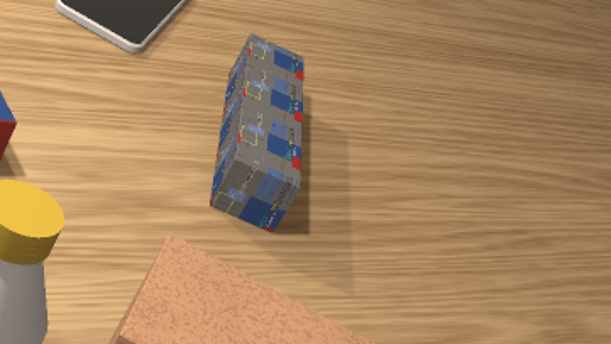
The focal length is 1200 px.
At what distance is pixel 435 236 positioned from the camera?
0.887 metres

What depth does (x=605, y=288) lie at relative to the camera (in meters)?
0.952

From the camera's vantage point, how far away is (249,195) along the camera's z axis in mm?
767

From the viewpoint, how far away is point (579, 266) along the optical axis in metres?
0.961
